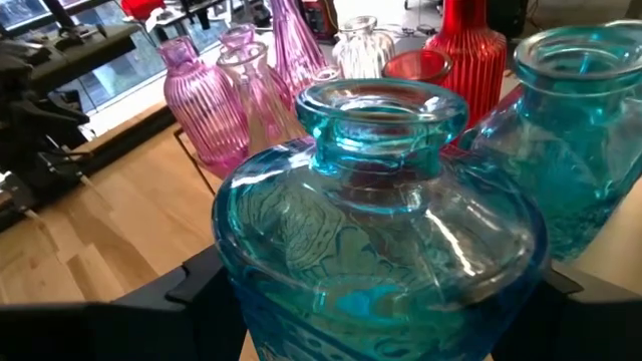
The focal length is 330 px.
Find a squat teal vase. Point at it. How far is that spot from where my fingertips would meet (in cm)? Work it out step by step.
Where the fingertips would meet: pixel (359, 236), depth ≈ 10.9 cm
Squat teal vase: pixel (381, 221), depth ≈ 6.7 cm
Ahead = object depth - fingertip depth = 6.7 - 10.9 = -4.2 cm
Right of the fingertips ≈ 0.1 cm
Down from the fingertips ≈ -1.0 cm
Total distance = √(ahead² + right² + down²) = √((-4.2)² + 0.1² + (-1.0)²) = 4.3 cm
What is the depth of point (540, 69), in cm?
12.1
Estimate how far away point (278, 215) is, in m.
0.07
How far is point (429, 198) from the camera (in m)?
0.07
